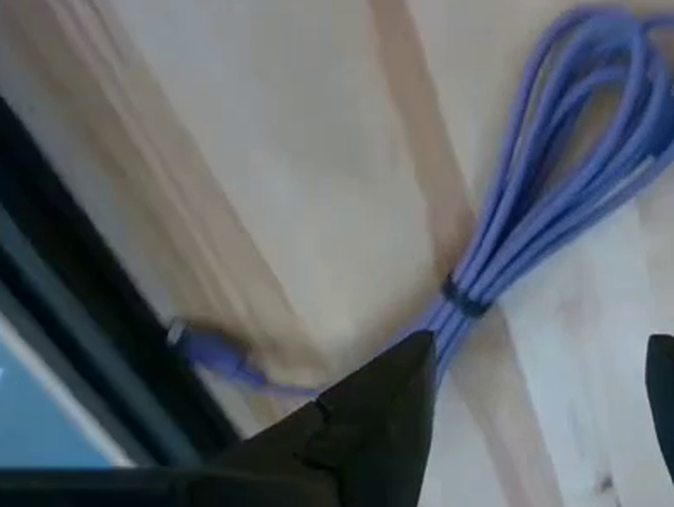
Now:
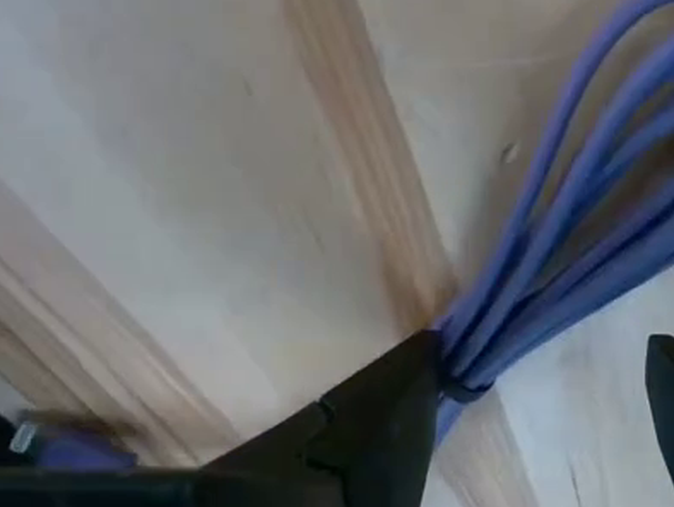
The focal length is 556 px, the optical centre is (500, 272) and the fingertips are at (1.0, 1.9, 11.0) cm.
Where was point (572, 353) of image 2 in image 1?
[568, 303]
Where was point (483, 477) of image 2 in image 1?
[496, 409]
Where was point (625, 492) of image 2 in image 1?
[619, 441]
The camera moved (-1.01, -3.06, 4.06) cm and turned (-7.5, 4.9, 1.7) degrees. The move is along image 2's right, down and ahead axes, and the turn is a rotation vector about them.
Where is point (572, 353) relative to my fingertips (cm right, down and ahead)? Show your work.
Same point in image 1: (568, 303)
Lens distortion: small
With the camera's turn undone = (568, 303) rotated by (7.5, -4.9, -1.7) degrees = (520, 229)
Parallax in y = 229 - 353 = -124 px
Pixels from centre = 229 - 272 = -43 px
Depth = (focal length * move down - pixels from centre * move ahead) / parallax = (556 * (-3.06) - (-43) * 4.06) / (-124) = (-1701.36 - (-174.58)) / (-124) = -1526.78 / (-124) = 12.3 cm
Right of the camera = (x - centre x) * depth / focal length = (572 - 500) * 12.3 / 556 = 1.6 cm
Down from the camera = (y - centre y) * depth / focal length = (353 - 272) * 12.3 / 556 = 1.8 cm
Offset = (right, down, depth) - fingertips = (1.6, 1.8, 12.3) - (1.0, 1.9, 11.0) = (0.6, -0.1, 1.3) cm
Between the fingers? maybe
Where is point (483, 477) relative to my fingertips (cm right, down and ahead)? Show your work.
Same point in image 1: (496, 409)
Lens distortion: small
With the camera's turn undone = (496, 409) rotated by (7.5, -4.9, -1.7) degrees = (452, 335)
Parallax in y = 335 - 477 = -142 px
Pixels from centre = 335 - 272 = 63 px
Depth = (focal length * move down - pixels from centre * move ahead) / parallax = (556 * (-3.06) - 63 * 4.06) / (-142) = (-1701.36 - 255.78) / (-142) = -1957.14 / (-142) = 13.8 cm
Right of the camera = (x - centre x) * depth / focal length = (483 - 500) * 13.8 / 556 = -0.4 cm
Down from the camera = (y - centre y) * depth / focal length = (477 - 272) * 13.8 / 556 = 5.1 cm
Offset = (right, down, depth) - fingertips = (-0.4, 5.1, 13.8) - (1.0, 1.9, 11.0) = (-1.4, 3.2, 2.8) cm
Between the fingers? no
